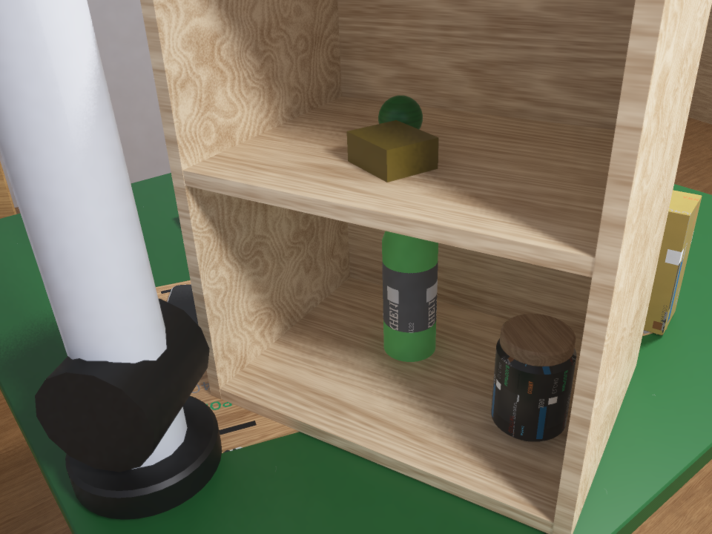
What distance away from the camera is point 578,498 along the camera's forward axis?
544 mm

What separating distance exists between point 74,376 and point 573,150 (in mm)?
470

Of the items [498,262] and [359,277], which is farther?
[359,277]

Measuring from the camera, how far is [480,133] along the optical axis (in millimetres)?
667

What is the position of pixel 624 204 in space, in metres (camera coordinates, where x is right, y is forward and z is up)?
(0.164, 0.411, 0.038)

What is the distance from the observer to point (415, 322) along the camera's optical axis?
28.77 inches

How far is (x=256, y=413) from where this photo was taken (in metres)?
0.712

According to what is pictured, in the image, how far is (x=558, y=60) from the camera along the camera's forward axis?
65.8 cm

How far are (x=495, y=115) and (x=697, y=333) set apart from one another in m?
0.371

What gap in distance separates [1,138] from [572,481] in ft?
1.613

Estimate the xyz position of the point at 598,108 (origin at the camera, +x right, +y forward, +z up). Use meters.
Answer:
(0.237, 0.659, 0.155)

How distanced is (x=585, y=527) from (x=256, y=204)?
43.8cm

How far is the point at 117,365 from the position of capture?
1.788ft

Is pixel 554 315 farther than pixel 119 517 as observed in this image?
Yes

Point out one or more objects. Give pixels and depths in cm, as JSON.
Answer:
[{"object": "block", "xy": [392, 150], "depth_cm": 55.2}, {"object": "jar", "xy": [533, 377], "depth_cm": 59.7}]

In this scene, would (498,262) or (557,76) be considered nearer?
(557,76)

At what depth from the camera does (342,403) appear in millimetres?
699

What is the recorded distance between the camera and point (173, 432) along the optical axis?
613mm
